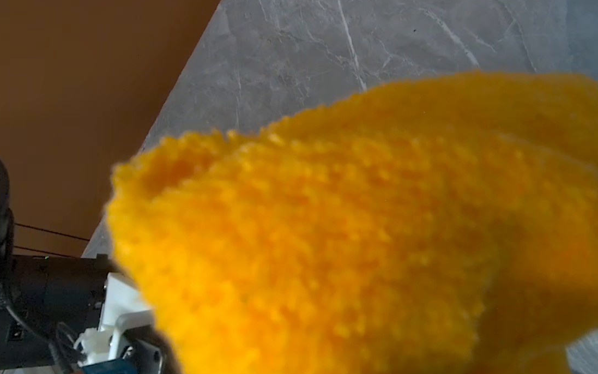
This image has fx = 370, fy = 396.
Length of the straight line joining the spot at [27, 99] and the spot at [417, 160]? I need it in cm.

About 75.6 cm.

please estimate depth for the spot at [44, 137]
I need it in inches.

Maybe 26.7 in.

